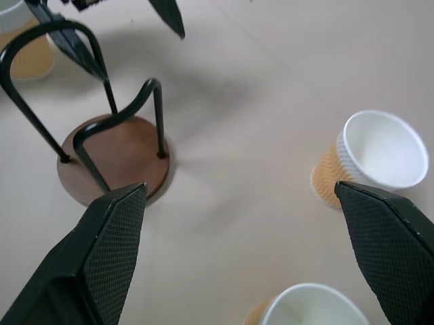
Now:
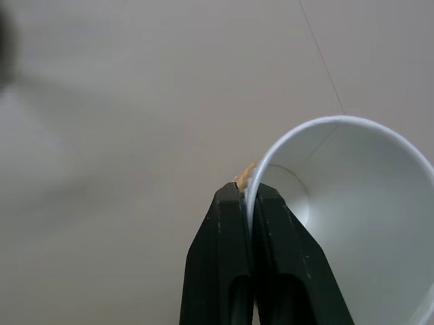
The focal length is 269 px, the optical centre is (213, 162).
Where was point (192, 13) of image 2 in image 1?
[242, 98]
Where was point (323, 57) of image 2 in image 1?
[325, 92]
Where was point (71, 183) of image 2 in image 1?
[220, 204]
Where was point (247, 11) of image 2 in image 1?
[270, 86]
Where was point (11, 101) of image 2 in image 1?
[178, 172]
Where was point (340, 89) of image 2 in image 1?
[344, 106]
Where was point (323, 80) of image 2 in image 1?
[331, 106]
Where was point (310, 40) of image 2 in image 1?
[313, 86]
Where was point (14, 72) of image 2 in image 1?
[175, 158]
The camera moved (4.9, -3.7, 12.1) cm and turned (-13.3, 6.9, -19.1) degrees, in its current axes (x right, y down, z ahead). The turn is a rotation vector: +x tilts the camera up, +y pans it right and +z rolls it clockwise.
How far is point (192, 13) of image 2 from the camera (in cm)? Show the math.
Same point in image 1: (242, 98)
Lens distortion: small
With the camera's turn undone = (242, 98) rotated by (13.3, -6.9, 19.1) degrees = (243, 38)
Parallax in x = 243 - 192 = 51 px
Pixels from centre = 243 - 213 = 30 px
Depth = (focal length * move right - pixels from centre * move ahead) / parallax = (269 * 4.9 - 30 * 12.1) / 51 = (1318.1 - 363) / 51 = 955.1 / 51 = 18.7 cm
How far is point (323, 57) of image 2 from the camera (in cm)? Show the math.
Same point in image 1: (325, 92)
Lens distortion: small
With the camera's turn undone = (325, 92) rotated by (13.3, -6.9, 19.1) degrees = (323, 64)
Parallax in y = 64 - 57 = 7 px, too small to triangulate
Depth ≈ 22.8 cm
